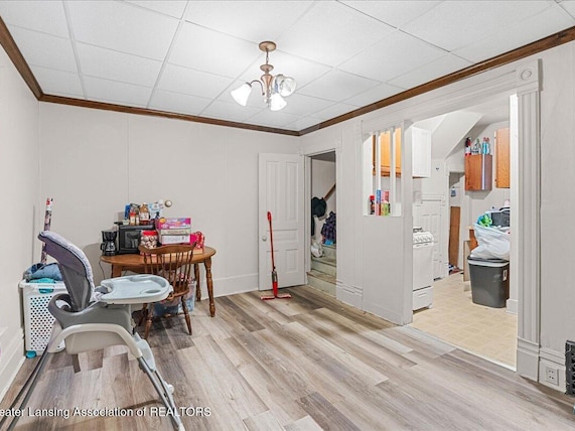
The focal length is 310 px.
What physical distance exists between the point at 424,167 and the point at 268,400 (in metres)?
3.23

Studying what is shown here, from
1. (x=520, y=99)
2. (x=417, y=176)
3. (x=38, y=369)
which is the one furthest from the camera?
(x=417, y=176)

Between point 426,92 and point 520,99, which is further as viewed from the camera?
point 426,92

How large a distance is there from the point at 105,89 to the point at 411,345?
3814 mm

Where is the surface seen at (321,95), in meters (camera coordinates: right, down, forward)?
(0.35, -1.26, 3.26)

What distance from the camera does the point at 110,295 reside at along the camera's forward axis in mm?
1582

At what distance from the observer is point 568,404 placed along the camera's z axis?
204 cm

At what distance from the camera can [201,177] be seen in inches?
162

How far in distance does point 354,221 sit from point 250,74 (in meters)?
2.13

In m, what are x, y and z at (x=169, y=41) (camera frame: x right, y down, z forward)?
(-0.83, -1.22, 2.14)

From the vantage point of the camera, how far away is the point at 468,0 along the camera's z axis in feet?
5.87

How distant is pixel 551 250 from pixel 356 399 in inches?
67.3

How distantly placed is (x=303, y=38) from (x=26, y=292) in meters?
2.94

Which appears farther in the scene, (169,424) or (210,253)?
(210,253)

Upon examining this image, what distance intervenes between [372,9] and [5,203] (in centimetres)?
276

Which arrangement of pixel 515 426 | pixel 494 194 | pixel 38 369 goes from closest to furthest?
pixel 38 369 < pixel 515 426 < pixel 494 194

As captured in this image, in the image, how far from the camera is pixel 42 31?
1998mm

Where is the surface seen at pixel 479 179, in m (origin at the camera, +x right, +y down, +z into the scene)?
(3.20, -0.60, 5.30)

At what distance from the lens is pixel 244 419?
1.86 m

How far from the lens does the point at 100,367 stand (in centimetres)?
238

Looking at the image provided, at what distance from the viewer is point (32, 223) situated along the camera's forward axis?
2866 mm

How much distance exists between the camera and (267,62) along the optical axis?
2367 mm

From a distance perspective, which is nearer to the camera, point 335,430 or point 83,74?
point 335,430
